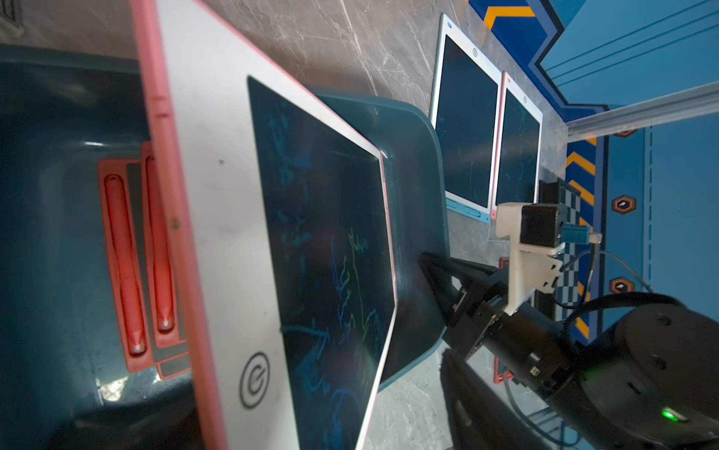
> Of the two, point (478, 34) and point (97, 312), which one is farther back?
point (478, 34)
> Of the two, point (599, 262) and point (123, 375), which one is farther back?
point (599, 262)
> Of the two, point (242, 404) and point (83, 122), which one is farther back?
point (83, 122)
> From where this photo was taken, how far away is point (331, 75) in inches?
about 11.2 in
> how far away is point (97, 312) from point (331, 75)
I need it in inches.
about 11.3 in
